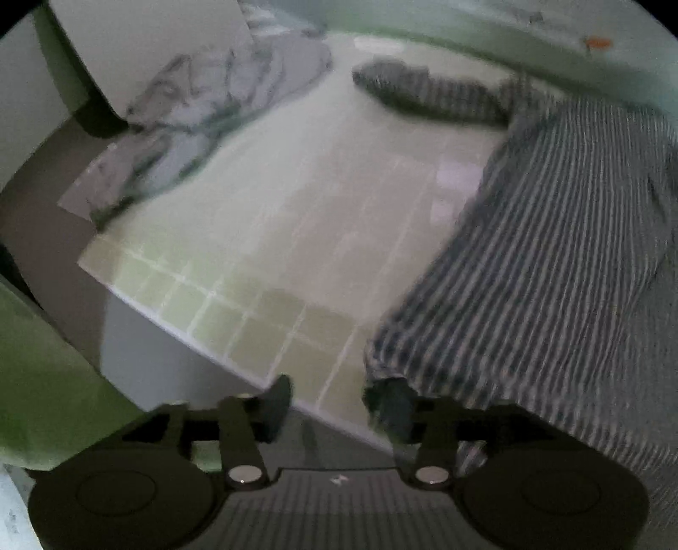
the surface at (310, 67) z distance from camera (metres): 0.395
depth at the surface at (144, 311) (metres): 0.252
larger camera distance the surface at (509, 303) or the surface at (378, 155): surface at (378, 155)
